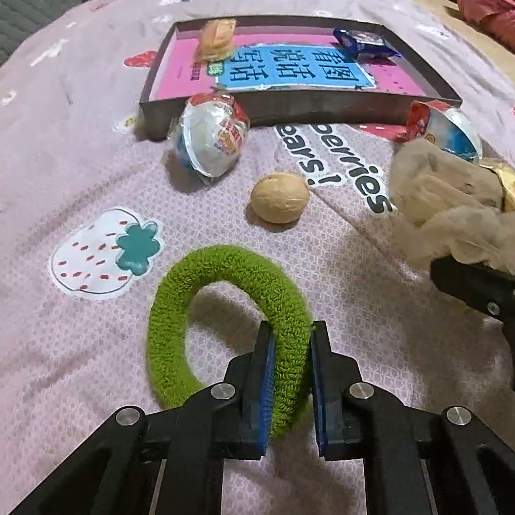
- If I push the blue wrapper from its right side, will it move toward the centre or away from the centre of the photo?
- toward the centre
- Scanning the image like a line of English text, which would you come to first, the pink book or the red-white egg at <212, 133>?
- the red-white egg
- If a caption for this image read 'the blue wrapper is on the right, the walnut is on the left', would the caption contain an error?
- no
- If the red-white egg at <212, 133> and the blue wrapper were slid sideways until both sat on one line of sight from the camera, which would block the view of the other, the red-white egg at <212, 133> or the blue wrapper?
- the red-white egg
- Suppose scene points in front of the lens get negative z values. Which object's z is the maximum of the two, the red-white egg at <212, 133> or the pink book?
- the red-white egg
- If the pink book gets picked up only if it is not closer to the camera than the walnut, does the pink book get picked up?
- yes
